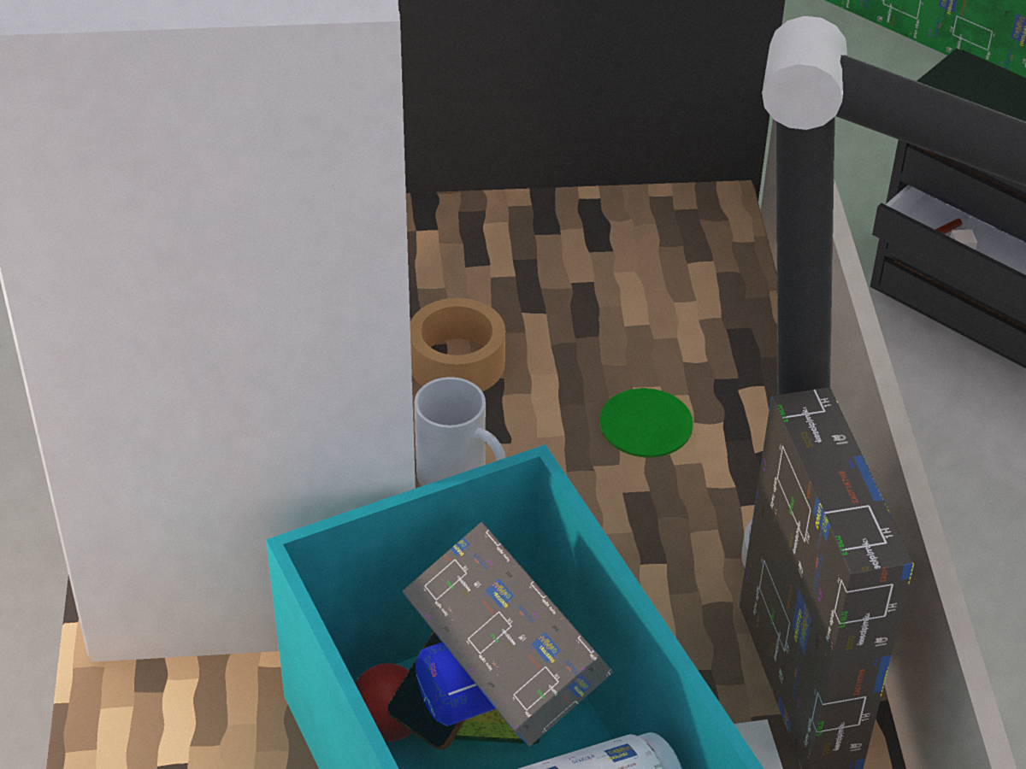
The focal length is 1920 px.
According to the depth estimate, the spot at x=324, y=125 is 1.4 metres from the camera.
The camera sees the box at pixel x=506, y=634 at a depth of 1.6 metres.
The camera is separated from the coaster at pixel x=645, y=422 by 2.0 metres.
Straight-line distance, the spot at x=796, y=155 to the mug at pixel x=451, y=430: 0.5 metres.
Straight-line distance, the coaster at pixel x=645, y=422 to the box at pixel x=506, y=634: 0.5 metres.
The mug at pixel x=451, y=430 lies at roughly 1.9 metres from the camera.
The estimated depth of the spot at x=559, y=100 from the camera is 2.2 metres.
